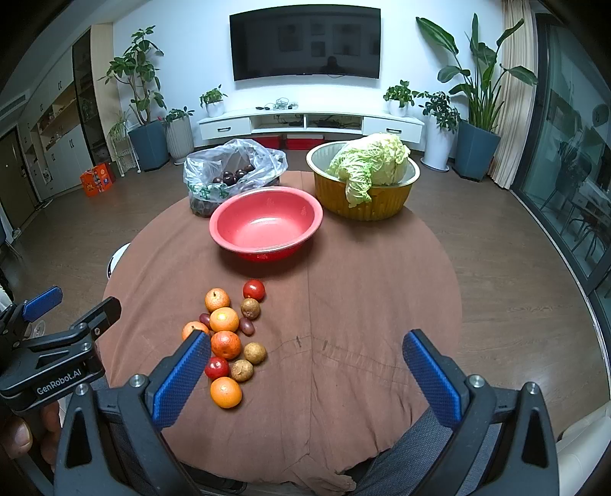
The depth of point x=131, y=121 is one thousand six hundred ninety-seven millimetres.
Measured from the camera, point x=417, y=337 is ninety-seven millimetres away.
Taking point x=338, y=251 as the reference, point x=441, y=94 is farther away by one thousand ten millimetres.
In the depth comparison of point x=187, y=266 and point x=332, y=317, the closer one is point x=332, y=317.
